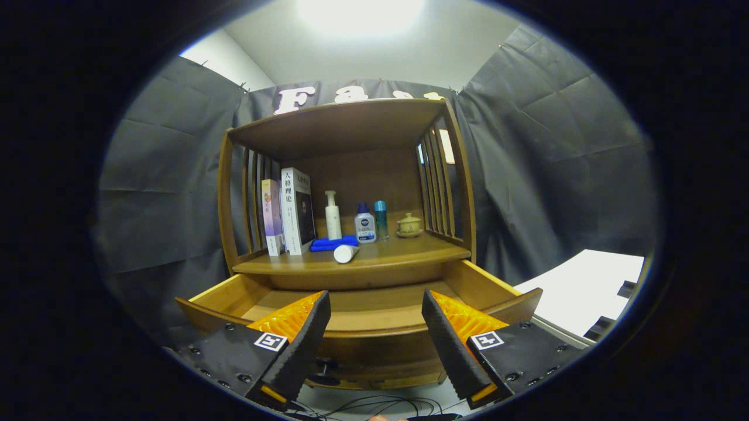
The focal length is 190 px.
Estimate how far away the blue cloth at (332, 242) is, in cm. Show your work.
Physical span ≈ 13.2 cm
Opposite edges: (311, 245), (357, 240)
Span in the image = √((357 - 311)² + (245 - 240)²) = 46 px
Depth = focal length · physical span / span in the image = 190 · 13.2 / 46 = 54.5 cm
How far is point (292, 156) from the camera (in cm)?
60.6
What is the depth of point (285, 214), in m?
0.463
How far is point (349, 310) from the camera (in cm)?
36.3
